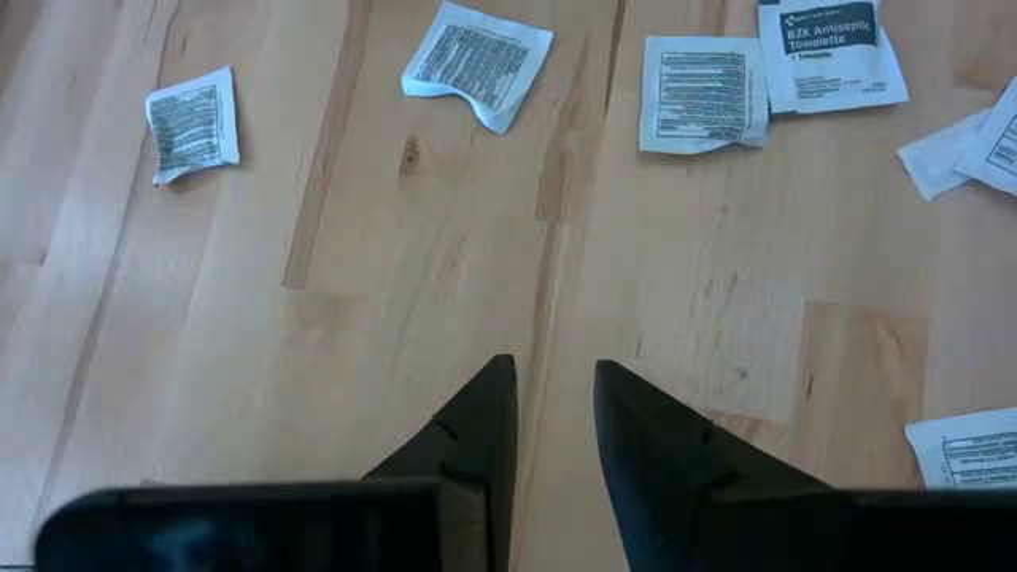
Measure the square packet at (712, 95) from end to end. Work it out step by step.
True span ≈ 5.0 cm
Opposite edges: (642, 95), (766, 95)
Span in the image = 766 - 642 = 124 px
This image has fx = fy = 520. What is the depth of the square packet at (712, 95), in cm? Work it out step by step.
Distance from the camera = focal length * true span / span in the image = 520 * 5.0 / 124 = 21.0 cm
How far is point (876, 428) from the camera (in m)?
0.185
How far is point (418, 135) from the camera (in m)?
0.233
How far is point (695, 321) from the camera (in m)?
0.201
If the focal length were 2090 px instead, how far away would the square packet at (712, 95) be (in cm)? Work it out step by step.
Distance from the camera = focal length * true span / span in the image = 2090 * 5.0 / 124 = 84.3 cm
